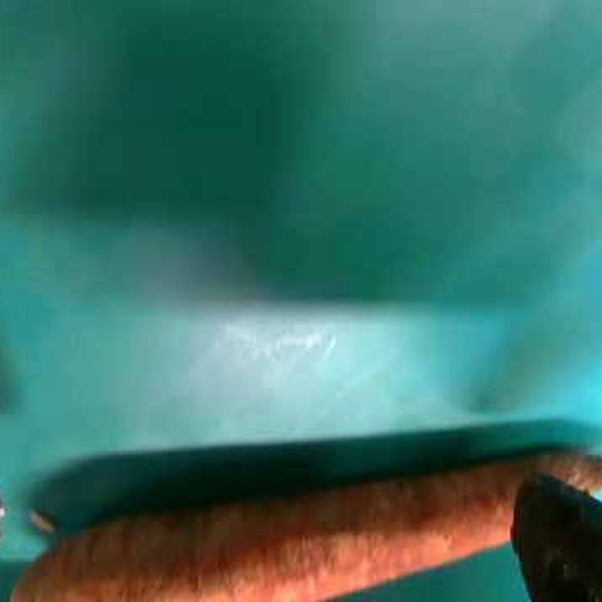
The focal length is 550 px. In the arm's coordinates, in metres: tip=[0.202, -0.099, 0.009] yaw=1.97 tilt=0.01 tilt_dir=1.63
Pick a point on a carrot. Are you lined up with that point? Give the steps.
Carrot: at (310, 545)
Spot straight below the gripper: (252, 432)
Error right in the picture ≈ 0.010 m
Error up in the picture ≈ -0.014 m
Picture right, in the arm's axes = (cos(yaw), sin(yaw)) = (cos(1.97), sin(1.97)) = (-0.389, 0.921)
Picture up, in the arm's axes = (-sin(yaw), cos(yaw)) = (-0.921, -0.389)
Move = error right × picture right + error up × picture up = 0.010 × (-0.389, 0.921) + (-0.014) × (-0.921, -0.389) = (0.009, 0.015) m
Target = tip + move = (0.202, -0.099) + (0.009, 0.015) = (0.211, -0.084) m
Distance to move = √(0.009² + 0.015²) = 0.017 m
Lined up (within 0.02 m)? 0.017 < 0.02, so yes
